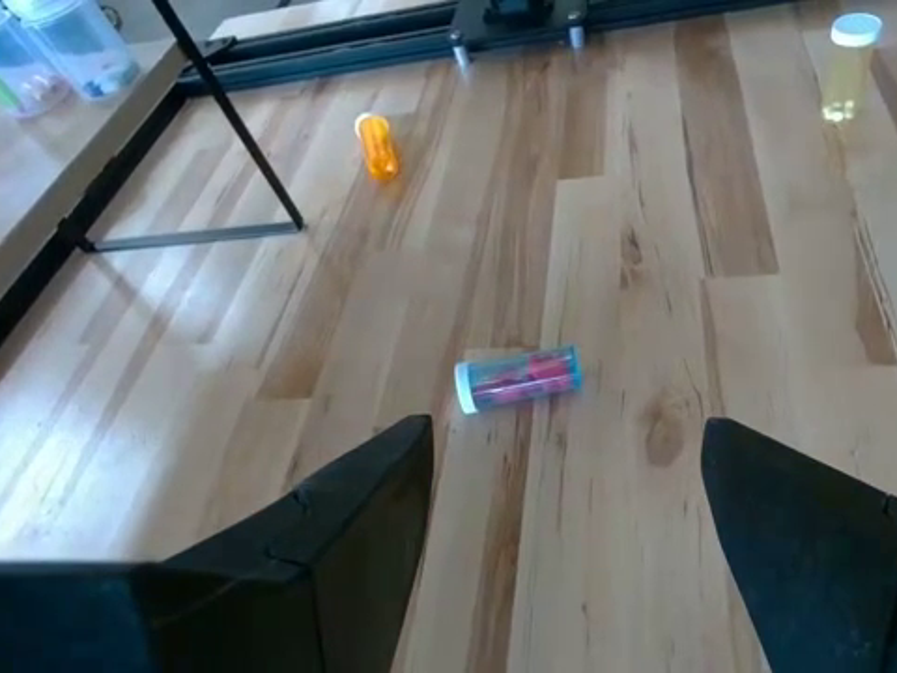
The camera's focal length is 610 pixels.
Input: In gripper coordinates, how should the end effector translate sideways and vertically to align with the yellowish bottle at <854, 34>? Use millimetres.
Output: Right: 189 mm, then up: 106 mm
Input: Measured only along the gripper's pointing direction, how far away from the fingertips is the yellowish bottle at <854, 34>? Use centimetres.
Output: 31.0 cm
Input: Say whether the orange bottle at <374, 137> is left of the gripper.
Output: Yes
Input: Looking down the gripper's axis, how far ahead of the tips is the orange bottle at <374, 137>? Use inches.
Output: 16.0 in
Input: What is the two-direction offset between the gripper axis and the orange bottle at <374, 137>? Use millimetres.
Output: Left: 131 mm, then up: 44 mm
